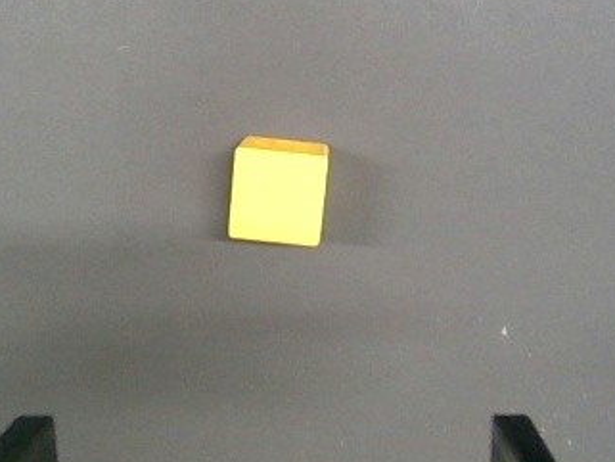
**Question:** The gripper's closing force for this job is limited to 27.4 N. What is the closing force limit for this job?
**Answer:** 27.4 N

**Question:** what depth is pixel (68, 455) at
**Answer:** Approximately 48.9 centimeters.

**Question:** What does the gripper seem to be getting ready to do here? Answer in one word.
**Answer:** Grasping

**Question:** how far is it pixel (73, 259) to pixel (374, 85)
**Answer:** Approximately 21.2 centimeters.

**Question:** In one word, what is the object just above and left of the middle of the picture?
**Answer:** Block

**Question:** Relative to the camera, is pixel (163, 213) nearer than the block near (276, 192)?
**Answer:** No.

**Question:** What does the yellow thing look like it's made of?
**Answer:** Painted wood, possibly

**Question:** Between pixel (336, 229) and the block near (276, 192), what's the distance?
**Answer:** Approximately 7.1 centimeters.

